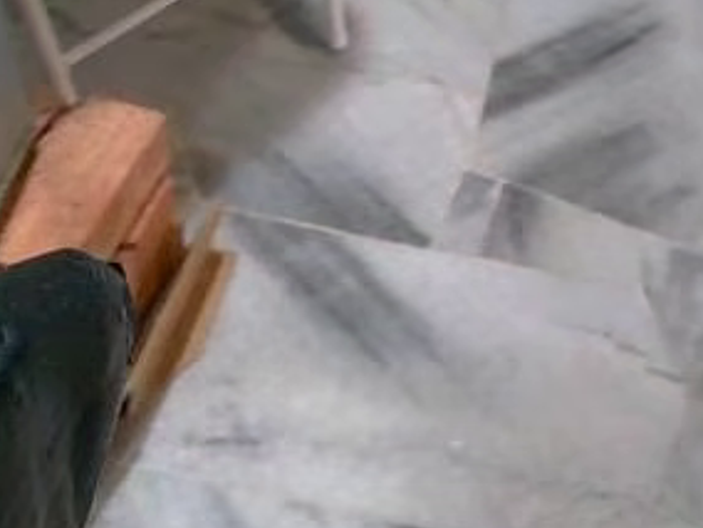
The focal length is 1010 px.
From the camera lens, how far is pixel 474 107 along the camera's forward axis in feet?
4.034

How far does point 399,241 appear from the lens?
1.080 metres

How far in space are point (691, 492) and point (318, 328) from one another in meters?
0.379

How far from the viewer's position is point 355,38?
1.305 m

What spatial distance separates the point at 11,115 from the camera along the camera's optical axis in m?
0.798

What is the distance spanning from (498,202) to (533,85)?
22.0cm

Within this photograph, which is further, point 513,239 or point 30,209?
point 513,239

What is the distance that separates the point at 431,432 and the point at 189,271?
0.274 m

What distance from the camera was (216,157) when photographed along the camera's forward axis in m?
1.142

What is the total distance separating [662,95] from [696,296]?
0.332m

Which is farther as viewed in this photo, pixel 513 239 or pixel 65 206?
pixel 513 239

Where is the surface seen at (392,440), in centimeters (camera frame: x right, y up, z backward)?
(3.7, -15.9, -92.5)

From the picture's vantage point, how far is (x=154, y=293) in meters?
0.948

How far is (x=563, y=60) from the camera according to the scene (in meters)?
1.307

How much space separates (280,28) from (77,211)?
566 millimetres

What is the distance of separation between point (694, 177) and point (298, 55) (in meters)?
0.507

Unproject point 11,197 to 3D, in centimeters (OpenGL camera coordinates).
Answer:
(-27.5, 5.5, -81.8)

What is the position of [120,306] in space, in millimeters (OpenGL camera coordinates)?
(-23, -4, -102)

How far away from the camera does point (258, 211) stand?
3.584 ft

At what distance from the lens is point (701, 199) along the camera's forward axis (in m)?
1.156
